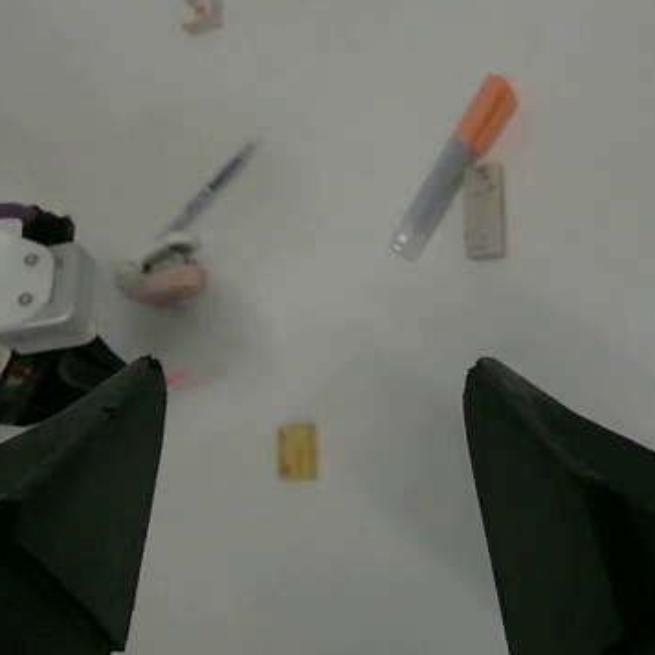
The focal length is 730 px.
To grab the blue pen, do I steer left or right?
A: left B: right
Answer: A
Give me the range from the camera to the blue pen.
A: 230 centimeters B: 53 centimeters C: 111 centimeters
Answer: B
